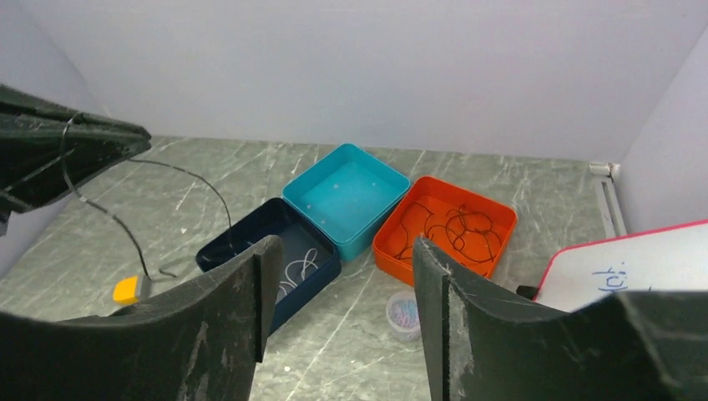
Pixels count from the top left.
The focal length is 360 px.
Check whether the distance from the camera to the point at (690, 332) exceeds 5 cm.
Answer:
no
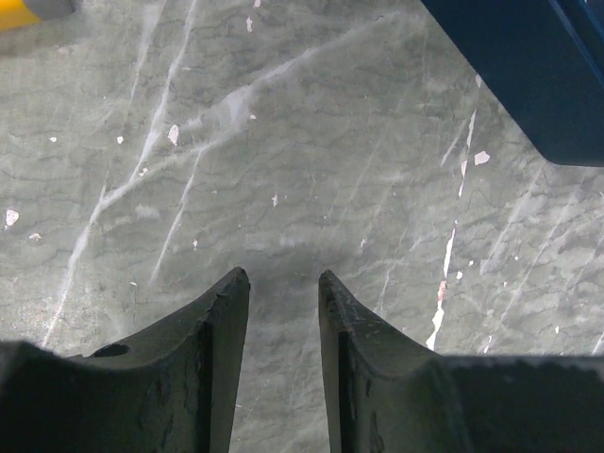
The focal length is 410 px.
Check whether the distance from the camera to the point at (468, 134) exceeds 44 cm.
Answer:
no
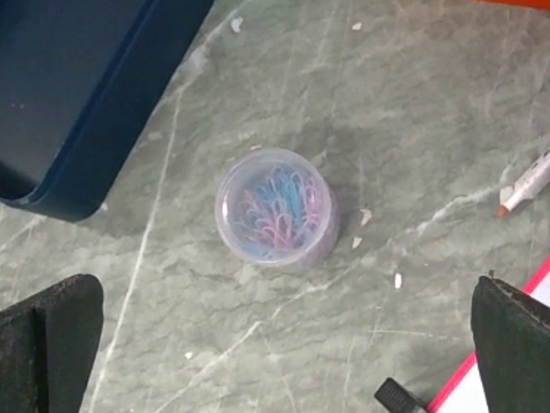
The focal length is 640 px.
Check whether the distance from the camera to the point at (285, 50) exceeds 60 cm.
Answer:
no
